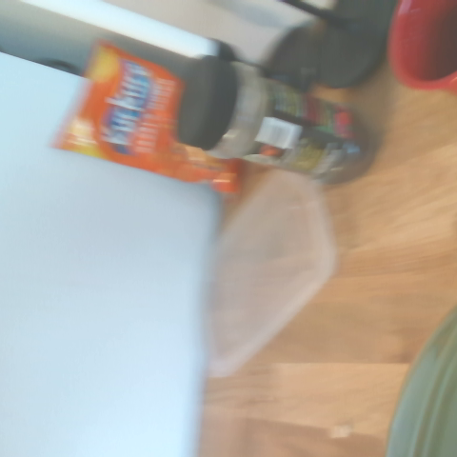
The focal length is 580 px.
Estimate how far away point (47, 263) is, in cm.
58.7
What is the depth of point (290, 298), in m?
0.518
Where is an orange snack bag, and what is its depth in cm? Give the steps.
Position in the image: (124, 123)
Edge pixels: (146, 170), (172, 73)
Apparent size = sqrt((172 - 146)^2 + (170 - 73)^2) = 100 px
True size: about 11.4 cm
Depth = focal length * true size / apparent size = 580 * 11.4 / 100 = 66.1 cm
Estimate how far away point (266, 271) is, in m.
0.566
